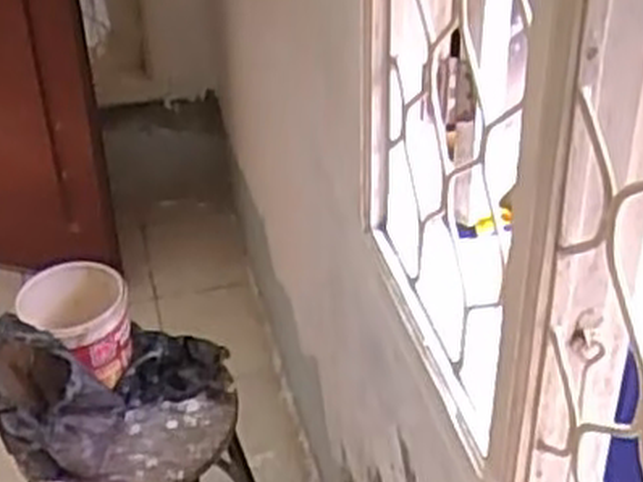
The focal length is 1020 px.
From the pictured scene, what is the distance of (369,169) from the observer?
49.97 inches

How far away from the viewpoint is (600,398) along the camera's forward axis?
89.0 centimetres

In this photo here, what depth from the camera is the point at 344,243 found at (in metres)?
1.41

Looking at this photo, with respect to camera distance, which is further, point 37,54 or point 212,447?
point 37,54

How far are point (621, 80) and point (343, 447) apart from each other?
1.09 metres

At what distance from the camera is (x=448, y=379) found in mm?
1084

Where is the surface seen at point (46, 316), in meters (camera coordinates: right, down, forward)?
(-0.400, 0.109, 1.467)

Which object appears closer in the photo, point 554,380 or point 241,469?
point 554,380

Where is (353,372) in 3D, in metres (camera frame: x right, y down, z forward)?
(0.047, 0.199, 1.562)

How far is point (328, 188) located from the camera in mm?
1434

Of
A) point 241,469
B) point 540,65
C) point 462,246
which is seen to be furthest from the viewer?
point 462,246

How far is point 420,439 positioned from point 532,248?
18.95 inches

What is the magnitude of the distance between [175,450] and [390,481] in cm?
30.6

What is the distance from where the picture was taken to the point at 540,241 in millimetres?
816

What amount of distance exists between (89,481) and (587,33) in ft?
3.23

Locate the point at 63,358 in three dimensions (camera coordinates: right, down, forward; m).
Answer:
(-0.346, 0.157, 1.361)

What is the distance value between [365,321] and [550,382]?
568 mm

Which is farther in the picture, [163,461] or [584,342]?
[163,461]

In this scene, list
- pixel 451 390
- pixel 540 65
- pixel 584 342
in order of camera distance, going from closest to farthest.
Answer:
pixel 540 65
pixel 584 342
pixel 451 390

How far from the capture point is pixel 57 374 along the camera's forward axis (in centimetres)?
137.2

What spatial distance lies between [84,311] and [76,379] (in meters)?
0.14

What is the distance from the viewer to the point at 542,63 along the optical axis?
71.7cm

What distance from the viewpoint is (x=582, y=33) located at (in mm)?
670
